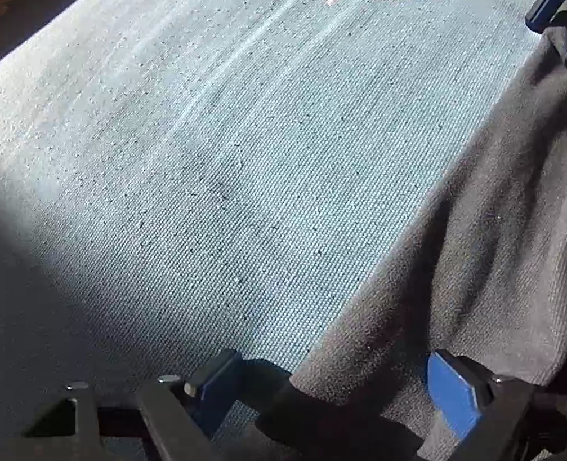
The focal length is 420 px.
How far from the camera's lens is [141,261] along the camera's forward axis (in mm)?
158

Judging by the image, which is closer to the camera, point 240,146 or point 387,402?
point 387,402

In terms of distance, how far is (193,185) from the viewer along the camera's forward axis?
16.6cm

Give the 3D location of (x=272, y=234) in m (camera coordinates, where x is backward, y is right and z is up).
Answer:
(-0.155, -0.004, -0.001)

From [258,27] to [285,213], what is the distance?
0.341 feet

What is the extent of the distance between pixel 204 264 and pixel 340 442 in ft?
0.260

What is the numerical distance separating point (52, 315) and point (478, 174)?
0.179 meters

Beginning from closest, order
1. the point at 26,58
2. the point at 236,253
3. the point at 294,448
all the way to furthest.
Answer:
the point at 294,448, the point at 236,253, the point at 26,58

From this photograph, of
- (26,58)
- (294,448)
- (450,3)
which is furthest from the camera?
(26,58)

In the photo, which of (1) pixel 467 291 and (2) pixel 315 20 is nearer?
(1) pixel 467 291

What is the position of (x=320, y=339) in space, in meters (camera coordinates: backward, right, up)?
(-0.139, 0.012, -0.037)

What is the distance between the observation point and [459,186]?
14.1 cm

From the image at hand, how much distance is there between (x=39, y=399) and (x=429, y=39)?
239 mm

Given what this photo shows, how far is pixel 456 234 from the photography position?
135 mm

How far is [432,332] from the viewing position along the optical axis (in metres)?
0.130

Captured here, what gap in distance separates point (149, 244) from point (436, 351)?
112 mm

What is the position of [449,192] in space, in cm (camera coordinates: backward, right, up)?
(-14.0, 5.8, 1.4)

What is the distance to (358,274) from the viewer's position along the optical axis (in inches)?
5.70

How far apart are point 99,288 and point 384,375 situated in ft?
0.372

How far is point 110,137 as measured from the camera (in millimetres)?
182

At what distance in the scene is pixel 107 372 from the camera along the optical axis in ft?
0.475

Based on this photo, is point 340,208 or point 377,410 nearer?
point 377,410

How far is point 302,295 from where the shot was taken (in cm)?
14.5
